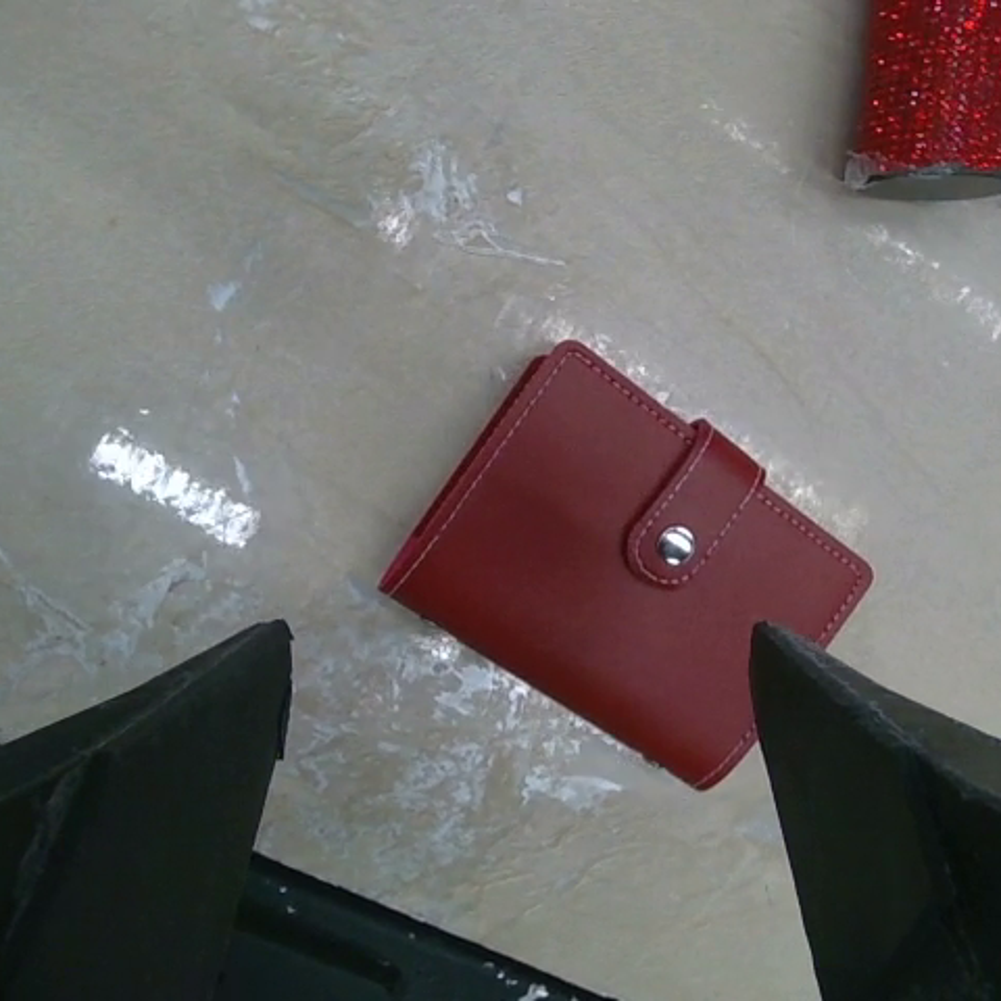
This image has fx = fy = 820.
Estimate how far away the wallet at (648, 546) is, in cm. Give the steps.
Physical size ≈ 7.8 cm
Edge pixels: (550, 694), (722, 436)
Apparent size = √((722 - 550)² + (694 - 436)²) = 310 px
Depth = focal length · physical size / apparent size = 820 · 7.8 / 310 = 20.6 cm
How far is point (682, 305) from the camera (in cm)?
21.1
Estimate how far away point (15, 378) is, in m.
0.19
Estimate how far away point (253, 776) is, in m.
0.13
